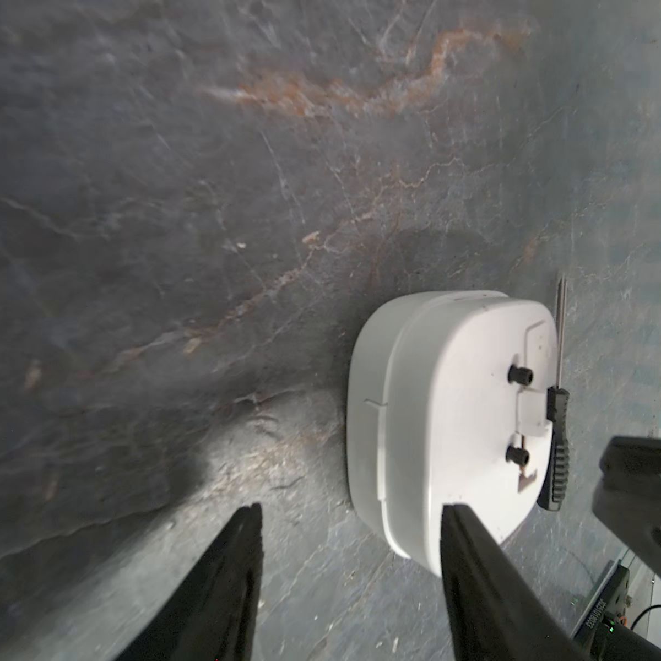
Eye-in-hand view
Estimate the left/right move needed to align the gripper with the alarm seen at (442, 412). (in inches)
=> Right 1.1 in.
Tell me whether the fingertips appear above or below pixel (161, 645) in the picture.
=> Above.
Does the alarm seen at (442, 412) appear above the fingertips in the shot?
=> Yes.
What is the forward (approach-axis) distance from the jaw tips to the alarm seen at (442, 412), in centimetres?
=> About 2.5 cm.
